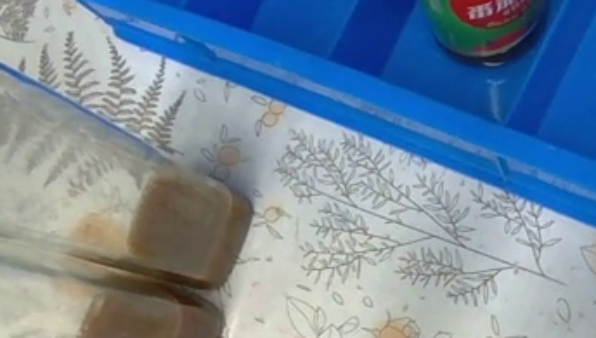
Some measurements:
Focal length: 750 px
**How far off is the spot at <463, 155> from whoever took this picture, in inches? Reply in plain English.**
I'd say 13.3 inches.

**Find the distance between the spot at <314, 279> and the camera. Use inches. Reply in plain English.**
I'd say 14.6 inches.

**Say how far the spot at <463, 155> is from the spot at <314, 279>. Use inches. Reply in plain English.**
It's about 3.8 inches.

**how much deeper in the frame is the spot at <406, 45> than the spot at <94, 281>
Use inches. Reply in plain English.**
3.7 inches.

